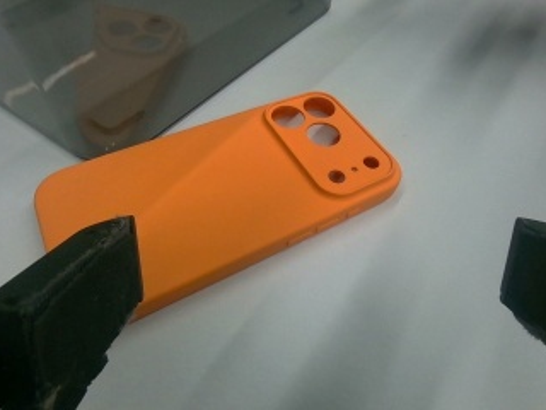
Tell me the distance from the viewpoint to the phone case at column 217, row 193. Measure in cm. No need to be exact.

16 cm

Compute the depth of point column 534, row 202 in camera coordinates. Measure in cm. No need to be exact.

19 cm

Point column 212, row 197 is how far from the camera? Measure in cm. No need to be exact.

16 cm

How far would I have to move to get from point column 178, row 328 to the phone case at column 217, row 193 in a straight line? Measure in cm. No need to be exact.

6 cm

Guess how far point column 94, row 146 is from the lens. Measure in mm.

184 mm

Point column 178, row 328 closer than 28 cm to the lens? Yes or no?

yes

